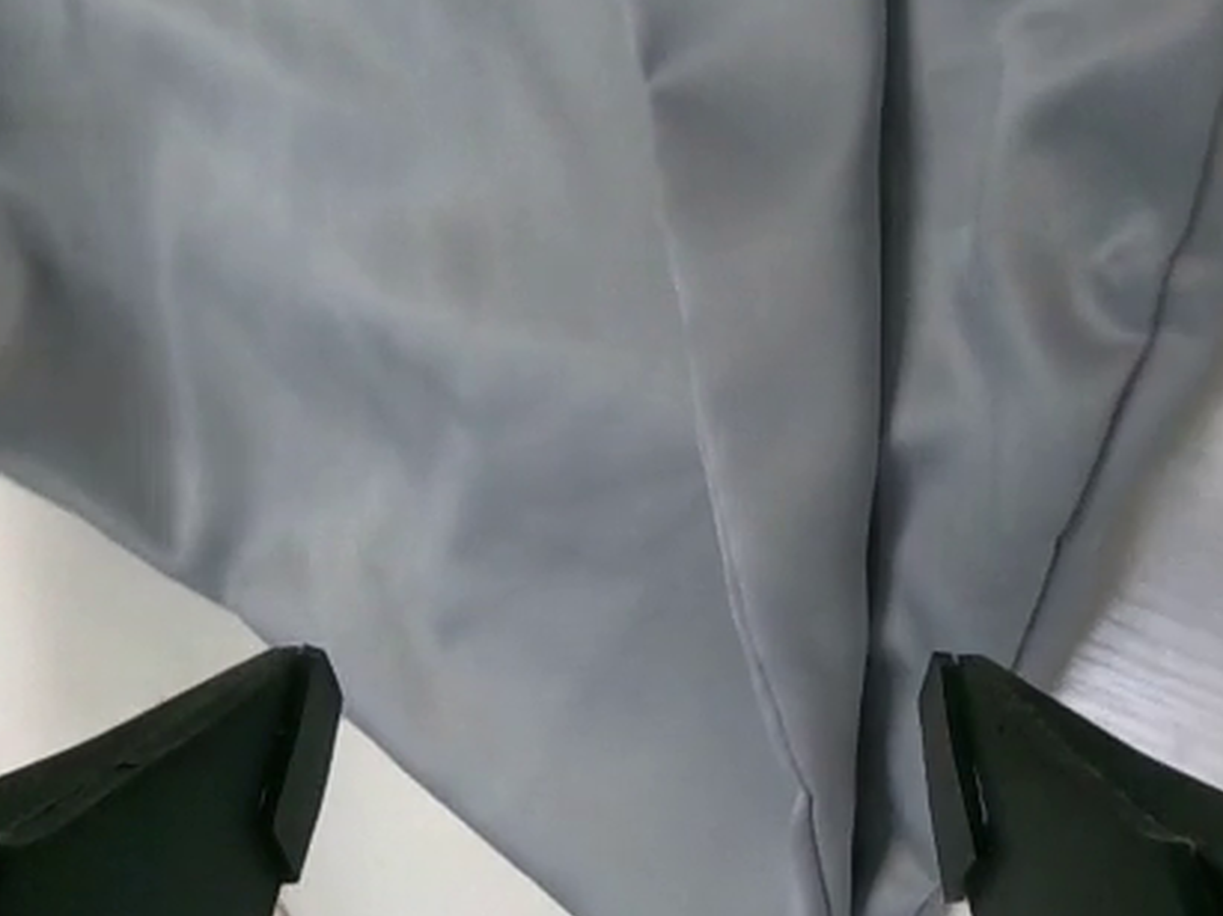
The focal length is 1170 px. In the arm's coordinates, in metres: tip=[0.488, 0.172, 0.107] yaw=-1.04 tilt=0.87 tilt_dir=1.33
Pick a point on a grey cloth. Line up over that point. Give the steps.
Grey cloth: pixel (638, 281)
Spot straight below the gripper: (936, 527)
Error right in the image ≈ -0.069 m
Error up in the image ≈ 0.039 m
Image right, in the arm's axes = (cos(yaw), sin(yaw)) = (cos(-1.04), sin(-1.04)) = (0.506, -0.862)
Image up, in the arm's axes = (-sin(yaw), cos(yaw)) = (0.862, 0.506)
Move = error right * image right + error up * image up = -0.069 * (0.506, -0.862) + 0.039 * (0.862, 0.506) = (-0.001, 0.079) m
Goal = tip + move = (0.488, 0.172) + (-0.001, 0.079) = (0.487, 0.251) m
Length of the move = sqrt((-0.001)^2 + 0.079^2) = 0.079 m
Lined up before moving (within 0.02 m)? 0.079 >= 0.02, so no
